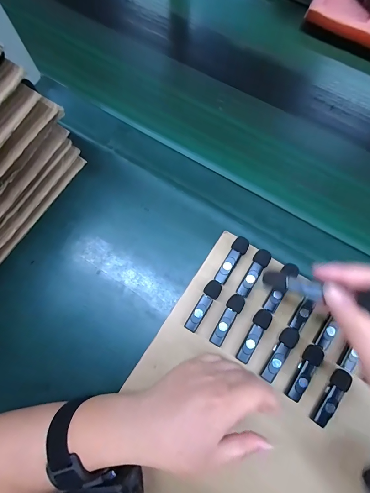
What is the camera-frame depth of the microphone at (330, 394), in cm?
29.1
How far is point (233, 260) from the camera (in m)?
0.327
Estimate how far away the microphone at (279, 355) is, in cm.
30.4
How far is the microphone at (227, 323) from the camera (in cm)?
31.7
